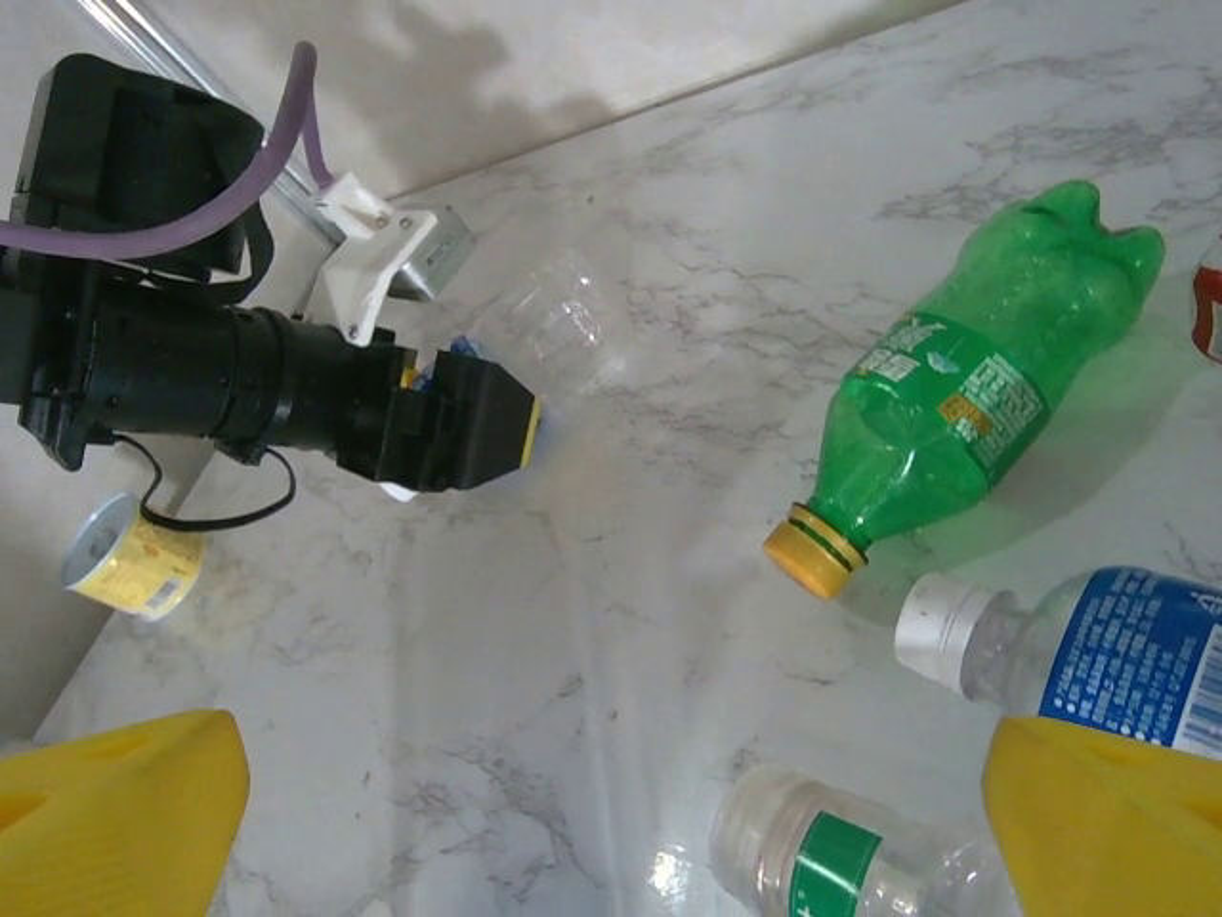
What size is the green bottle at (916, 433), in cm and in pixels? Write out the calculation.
True size ≈ 15.0 cm
Edge pixels: (792, 574), (1101, 227)
Size in the image = √((1101 - 792)² + (574 - 227)²) = 465 px
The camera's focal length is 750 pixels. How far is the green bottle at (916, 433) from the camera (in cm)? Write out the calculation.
Depth = focal length · true size / size in the image = 750 · 15.0 / 465 = 24.2 cm
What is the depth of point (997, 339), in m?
0.234
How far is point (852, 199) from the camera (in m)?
0.390
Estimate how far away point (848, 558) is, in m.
0.248
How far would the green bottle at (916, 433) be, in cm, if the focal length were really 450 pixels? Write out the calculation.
Depth = focal length · true size / size in the image = 450 · 15.0 / 465 = 14.5 cm
